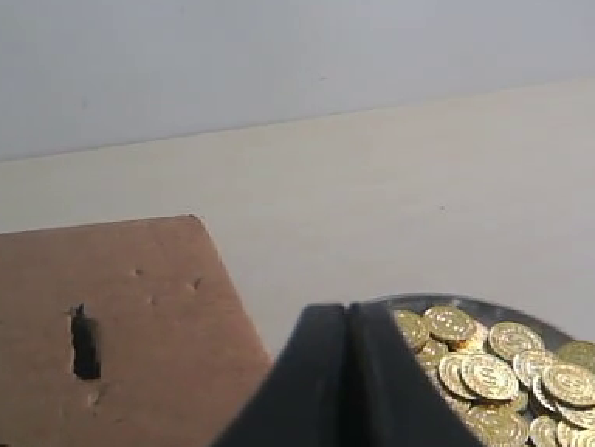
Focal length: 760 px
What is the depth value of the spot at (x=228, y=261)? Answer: 56.0 cm.
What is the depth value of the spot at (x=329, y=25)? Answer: 76.2 cm.
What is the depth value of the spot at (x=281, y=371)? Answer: 9.5 cm.
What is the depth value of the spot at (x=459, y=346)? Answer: 47.5 cm.
